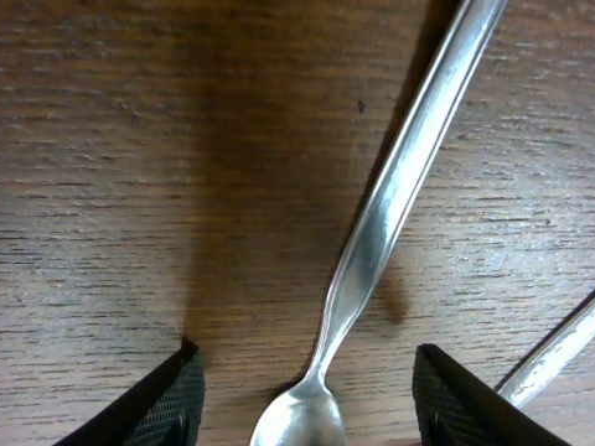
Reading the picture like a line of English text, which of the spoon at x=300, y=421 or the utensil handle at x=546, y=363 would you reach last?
The utensil handle.
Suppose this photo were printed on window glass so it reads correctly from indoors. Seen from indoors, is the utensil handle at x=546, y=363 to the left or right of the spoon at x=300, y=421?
Right.
